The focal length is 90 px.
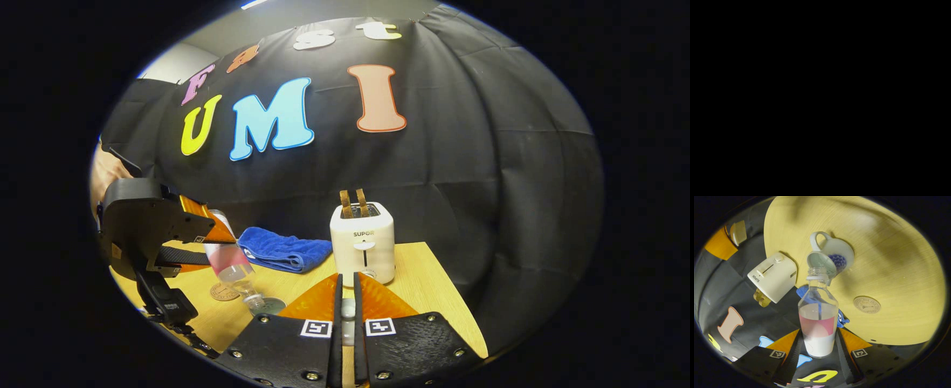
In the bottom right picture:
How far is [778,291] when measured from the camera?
0.998 ft

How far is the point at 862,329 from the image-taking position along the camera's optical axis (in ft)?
1.602

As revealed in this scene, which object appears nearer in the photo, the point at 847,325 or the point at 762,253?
the point at 762,253

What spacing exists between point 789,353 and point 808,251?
29.3 cm

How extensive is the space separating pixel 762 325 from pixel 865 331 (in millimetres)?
650

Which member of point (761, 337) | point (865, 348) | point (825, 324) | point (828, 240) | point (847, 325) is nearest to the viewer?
point (865, 348)

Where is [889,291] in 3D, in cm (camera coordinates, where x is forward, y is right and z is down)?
(19.3, 19.7, -0.3)

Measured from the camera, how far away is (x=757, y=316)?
342 millimetres

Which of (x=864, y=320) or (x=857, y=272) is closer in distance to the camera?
(x=857, y=272)

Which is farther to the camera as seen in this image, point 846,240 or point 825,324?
point 846,240

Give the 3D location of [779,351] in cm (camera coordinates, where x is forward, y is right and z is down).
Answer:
(6.1, -4.5, 7.4)

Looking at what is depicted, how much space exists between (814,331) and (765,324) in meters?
0.396

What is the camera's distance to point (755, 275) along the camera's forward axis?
0.217 m

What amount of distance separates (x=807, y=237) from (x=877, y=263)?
0.204m

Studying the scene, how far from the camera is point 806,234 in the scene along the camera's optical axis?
190mm

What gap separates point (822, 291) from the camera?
0.366 feet

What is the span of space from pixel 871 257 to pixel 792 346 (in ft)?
0.776

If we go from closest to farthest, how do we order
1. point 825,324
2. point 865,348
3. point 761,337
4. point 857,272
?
point 865,348 < point 825,324 < point 857,272 < point 761,337

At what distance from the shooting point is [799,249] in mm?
258

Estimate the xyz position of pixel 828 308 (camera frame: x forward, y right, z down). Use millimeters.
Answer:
(107, 8, 24)

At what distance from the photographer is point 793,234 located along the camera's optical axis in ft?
0.678

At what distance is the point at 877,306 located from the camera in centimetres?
26.0

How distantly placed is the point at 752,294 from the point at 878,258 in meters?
0.548
